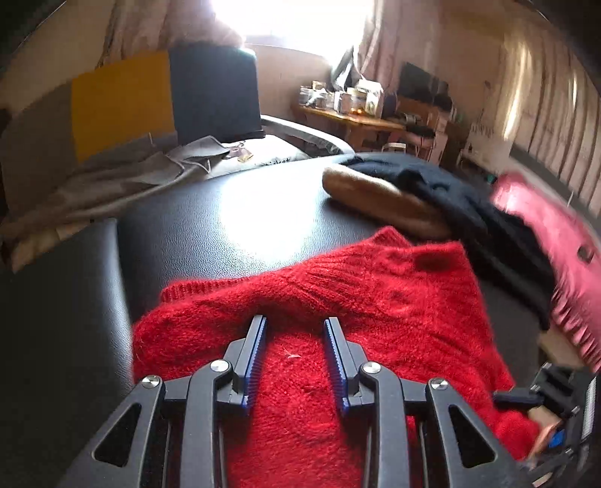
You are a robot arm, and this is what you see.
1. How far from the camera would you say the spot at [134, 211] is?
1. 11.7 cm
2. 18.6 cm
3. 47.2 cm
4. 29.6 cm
4. 29.6 cm
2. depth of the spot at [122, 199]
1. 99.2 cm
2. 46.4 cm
2. 46.4 cm
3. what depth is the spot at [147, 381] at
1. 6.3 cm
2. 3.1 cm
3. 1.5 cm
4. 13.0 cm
1. 6.3 cm
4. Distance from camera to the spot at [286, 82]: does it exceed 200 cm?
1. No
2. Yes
1. No
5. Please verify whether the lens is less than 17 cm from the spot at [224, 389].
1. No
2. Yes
2. Yes
